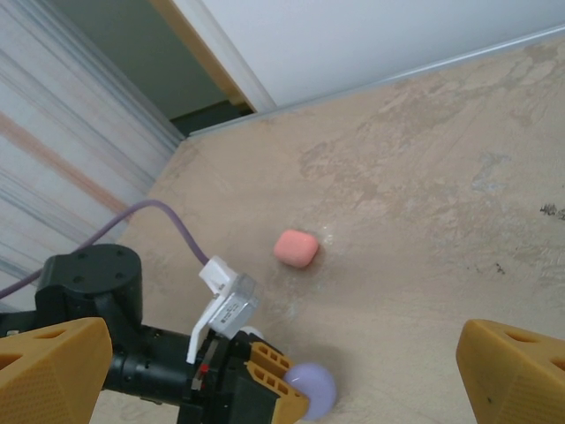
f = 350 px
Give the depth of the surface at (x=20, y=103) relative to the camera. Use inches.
About 27.8 inches.
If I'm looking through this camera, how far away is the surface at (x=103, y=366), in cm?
Roughly 9.3 centimeters.
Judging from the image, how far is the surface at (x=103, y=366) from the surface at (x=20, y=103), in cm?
About 83.2 centimeters, straight-line.
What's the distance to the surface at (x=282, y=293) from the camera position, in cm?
The depth is 42.8 centimeters.
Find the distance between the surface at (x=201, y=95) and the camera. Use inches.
Close to 123.7 inches.
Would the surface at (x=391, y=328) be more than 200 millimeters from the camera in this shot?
Yes.
